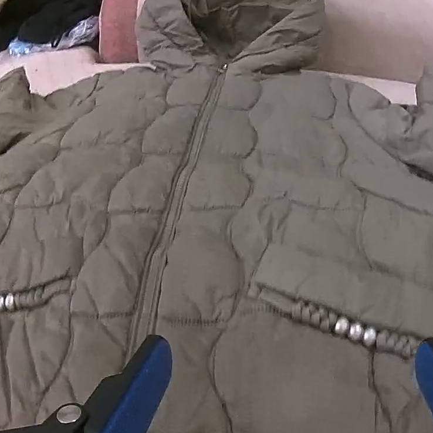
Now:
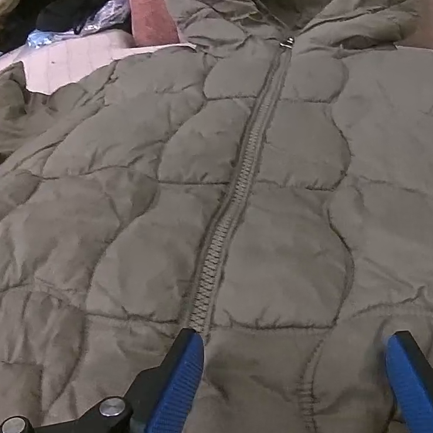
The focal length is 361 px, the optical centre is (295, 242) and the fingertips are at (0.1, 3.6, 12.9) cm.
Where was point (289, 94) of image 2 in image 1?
[222, 104]
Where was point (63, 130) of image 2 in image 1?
[68, 121]
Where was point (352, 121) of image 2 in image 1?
[261, 120]
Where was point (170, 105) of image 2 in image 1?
[145, 108]
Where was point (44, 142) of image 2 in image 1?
[55, 127]
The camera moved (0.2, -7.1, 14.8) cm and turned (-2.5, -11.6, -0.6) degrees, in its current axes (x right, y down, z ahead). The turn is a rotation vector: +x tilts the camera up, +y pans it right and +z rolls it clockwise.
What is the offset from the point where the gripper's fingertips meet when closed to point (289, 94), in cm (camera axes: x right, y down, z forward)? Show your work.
Same point in image 1: (222, 104)
Lens distortion: too large to triangulate
Depth by eye ≈ 27.4 cm
Right of the camera ≈ -0.4 cm
Down from the camera ≈ -11.9 cm
From the fingertips = (right, down, depth) − fingertips = (-0.4, -11.9, 27.4) − (0.1, 3.6, 12.9) = (-0.5, -15.5, 14.5) cm
Is that point where the fingertips would close? no
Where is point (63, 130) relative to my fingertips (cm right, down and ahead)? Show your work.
Same point in image 1: (68, 121)
Lens distortion: too large to triangulate
Depth by eye ≈ 25.2 cm
Right of the camera ≈ -19.8 cm
Down from the camera ≈ -9.5 cm
From the fingertips = (right, down, depth) − fingertips = (-19.8, -9.5, 25.2) − (0.1, 3.6, 12.9) = (-19.9, -13.1, 12.3) cm
Is that point where the fingertips would close? no
